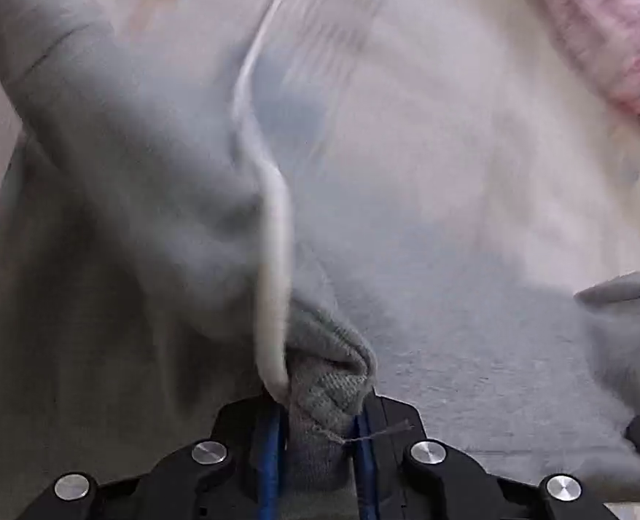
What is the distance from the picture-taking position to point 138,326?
0.195 metres

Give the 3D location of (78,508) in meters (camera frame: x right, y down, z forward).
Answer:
(-0.044, 0.046, 0.063)

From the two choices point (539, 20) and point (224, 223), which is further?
point (539, 20)

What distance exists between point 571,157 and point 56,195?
56.1 centimetres

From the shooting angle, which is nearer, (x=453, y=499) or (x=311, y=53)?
(x=453, y=499)

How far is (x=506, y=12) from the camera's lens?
0.466m

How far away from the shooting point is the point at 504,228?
0.413 meters

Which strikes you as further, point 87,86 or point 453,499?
point 87,86

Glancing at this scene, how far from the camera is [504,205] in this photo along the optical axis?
418mm

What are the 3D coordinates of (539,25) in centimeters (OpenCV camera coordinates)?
(31.0, -32.9, 50.9)

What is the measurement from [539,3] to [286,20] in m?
0.449

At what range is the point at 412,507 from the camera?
0.069 meters

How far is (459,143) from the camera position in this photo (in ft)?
1.281

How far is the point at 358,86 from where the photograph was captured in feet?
1.105

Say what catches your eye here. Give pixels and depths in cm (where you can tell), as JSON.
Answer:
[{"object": "white drawstring", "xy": [273, 223]}, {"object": "pink floral quilt", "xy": [630, 5], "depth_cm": 52.5}, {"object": "grey hooded sweatshirt", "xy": [142, 238], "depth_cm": 10.6}]

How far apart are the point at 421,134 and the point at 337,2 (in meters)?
0.136

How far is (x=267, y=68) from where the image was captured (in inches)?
11.67

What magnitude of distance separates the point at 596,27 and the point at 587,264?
1.260 ft
